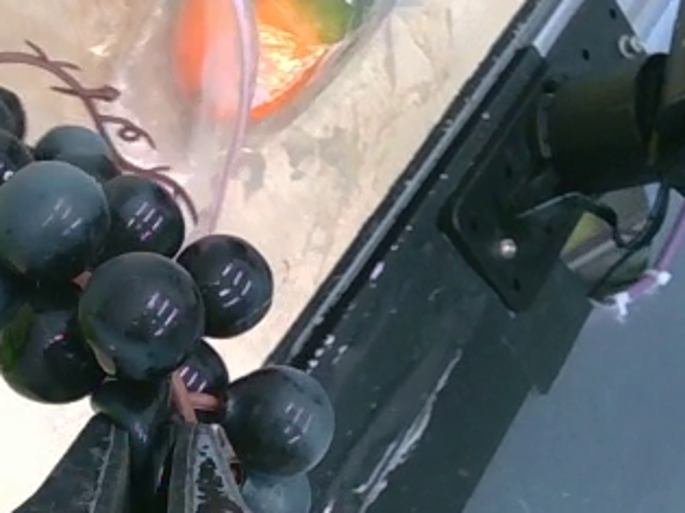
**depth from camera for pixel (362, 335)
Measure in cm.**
Around 42.7 cm.

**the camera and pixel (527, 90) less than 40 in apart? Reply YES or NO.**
YES.

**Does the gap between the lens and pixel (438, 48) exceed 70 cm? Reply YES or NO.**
NO.

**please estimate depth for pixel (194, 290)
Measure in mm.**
Around 137 mm.

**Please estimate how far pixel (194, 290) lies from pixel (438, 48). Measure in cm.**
Around 37.0 cm.

